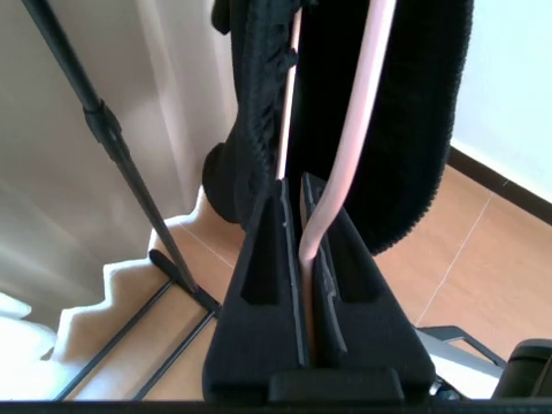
[request] Tell me the distance between the camera and the point at (426, 290).
[reply] approximately 1204 mm
[request] Is the camera more than 3000 mm away from the point at (515, 201)? True or false?
[reply] false
[request] How far is the point at (84, 340) located from the point at (484, 112)?
[reply] approximately 1430 mm
[request] What depth does the camera see the point at (101, 300) at?
[reply] approximately 1123 mm
[request] Quick one: depth of the point at (484, 112)?
[reply] approximately 1221 mm
[request] Let me check the distance from the point at (515, 201) to the point at (214, 296).
[reply] approximately 1105 mm
[request] Is the separation between the point at (214, 296) and the camera under 850 mm? True or false?
[reply] false
[request] Please tell me the depth of the point at (84, 340) as seen from the camera.
[reply] approximately 1104 mm
